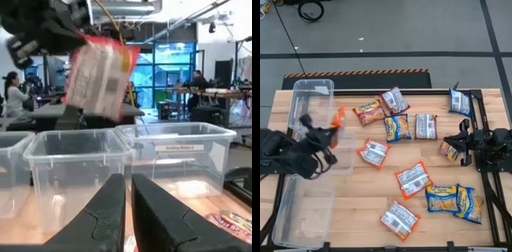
Quick one: depth of point x=89, y=142 in centimetres?
=> 68.3
Depth of point x=112, y=75 from the viewer in centimetres?
=> 48.4
depth from camera for point x=187, y=103
I need it in centimetres.
=> 563.7
Tell me the distance between the packet at x=98, y=75 and point x=173, y=15. I need it in centimetres.
=> 579.6
